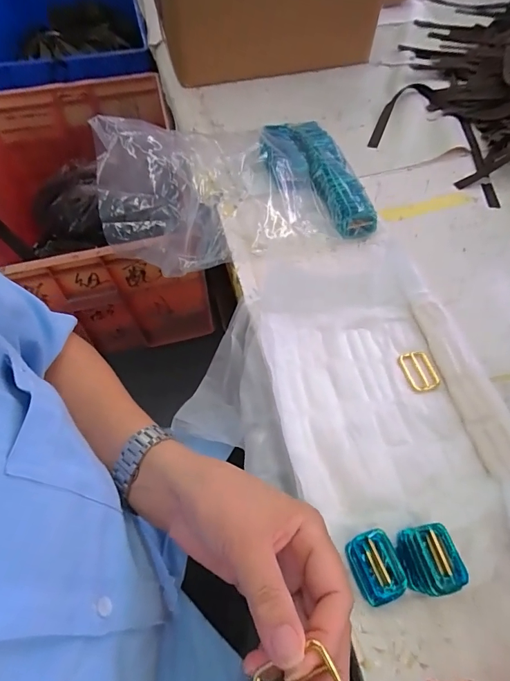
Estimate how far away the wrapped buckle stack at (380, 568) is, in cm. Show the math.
Edges: (361, 533), (390, 602)
Real size: about 5.9 cm
Size in pixels = sqrt((390 - 361)^2 + (602 - 533)^2) = 75 px
Focal length: about 400 px
Distance from the camera = focal length * real size / size in pixels = 400 * 5.9 / 75 = 31.5 cm
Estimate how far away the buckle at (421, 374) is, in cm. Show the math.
Edges: (409, 352), (429, 391)
Real size: about 4.6 cm
Size in pixels = sqrt((429 - 409)^2 + (391 - 352)^2) = 44 px
Distance from the camera = focal length * real size / size in pixels = 400 * 4.6 / 44 = 41.8 cm
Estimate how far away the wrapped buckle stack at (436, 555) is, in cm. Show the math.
Edges: (419, 526), (443, 595)
Real size: about 5.7 cm
Size in pixels = sqrt((443 - 419)^2 + (595 - 526)^2) = 73 px
Distance from the camera = focal length * real size / size in pixels = 400 * 5.7 / 73 = 31.2 cm
